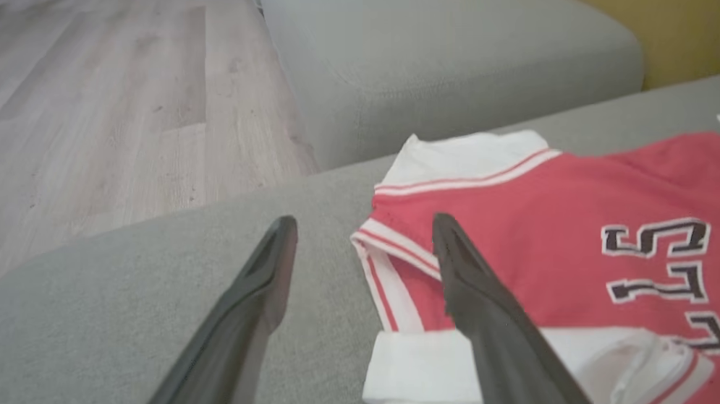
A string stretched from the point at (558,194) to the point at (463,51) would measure 34.8 cm.
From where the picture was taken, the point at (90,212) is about 81.2 cm away.
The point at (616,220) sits 22.4 cm from the camera.
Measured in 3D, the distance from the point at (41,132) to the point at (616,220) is 145.6 cm.
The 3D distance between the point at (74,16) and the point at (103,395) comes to 252.8 cm.
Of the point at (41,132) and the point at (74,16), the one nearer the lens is the point at (41,132).
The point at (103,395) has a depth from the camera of 19.1 cm.
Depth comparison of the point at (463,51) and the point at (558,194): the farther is the point at (463,51).
